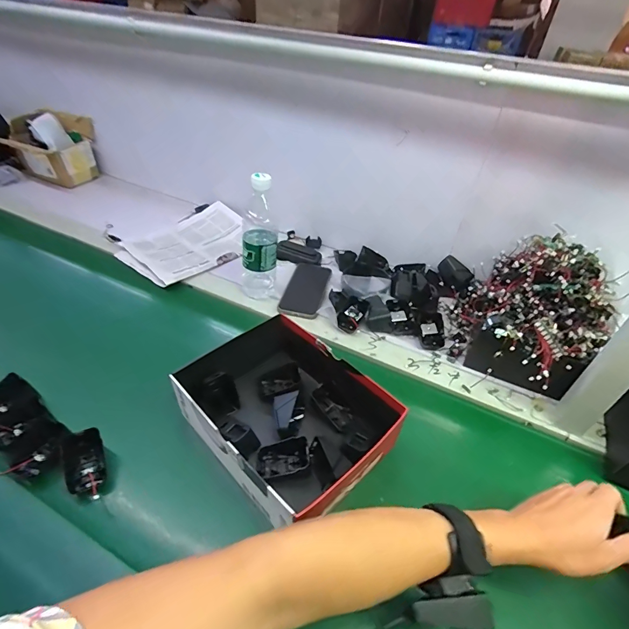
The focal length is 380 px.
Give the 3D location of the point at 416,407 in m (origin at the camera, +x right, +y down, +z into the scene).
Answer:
(0.156, 0.143, 0.575)

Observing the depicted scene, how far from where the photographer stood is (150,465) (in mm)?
1171

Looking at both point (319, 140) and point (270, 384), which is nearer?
point (270, 384)

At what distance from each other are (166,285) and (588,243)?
753 millimetres

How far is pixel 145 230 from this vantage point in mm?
1132

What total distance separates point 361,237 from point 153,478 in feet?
3.324

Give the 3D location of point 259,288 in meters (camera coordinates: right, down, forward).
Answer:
(-0.107, -0.051, 0.741)

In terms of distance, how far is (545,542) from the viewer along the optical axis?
0.333 meters

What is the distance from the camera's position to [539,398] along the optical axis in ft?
1.911

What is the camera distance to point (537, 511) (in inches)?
14.36

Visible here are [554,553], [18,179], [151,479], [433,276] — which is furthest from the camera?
[151,479]

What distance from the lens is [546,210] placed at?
65.7cm

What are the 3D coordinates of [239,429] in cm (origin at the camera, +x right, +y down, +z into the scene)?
(-9.6, 14.8, 48.6)

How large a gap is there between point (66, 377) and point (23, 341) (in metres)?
0.157

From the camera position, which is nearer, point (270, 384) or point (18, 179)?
point (270, 384)

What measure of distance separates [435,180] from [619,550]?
1.001 metres

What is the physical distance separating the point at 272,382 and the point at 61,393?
928mm

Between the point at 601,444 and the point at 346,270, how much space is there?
50.6cm

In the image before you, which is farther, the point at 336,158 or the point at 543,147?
the point at 336,158

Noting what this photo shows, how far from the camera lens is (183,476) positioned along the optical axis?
117.5 cm

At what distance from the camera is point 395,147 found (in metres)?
1.064

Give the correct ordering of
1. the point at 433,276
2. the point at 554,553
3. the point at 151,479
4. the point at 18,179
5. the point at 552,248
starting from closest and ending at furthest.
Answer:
the point at 554,553 → the point at 552,248 → the point at 433,276 → the point at 18,179 → the point at 151,479

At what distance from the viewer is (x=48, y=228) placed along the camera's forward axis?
2.920 feet
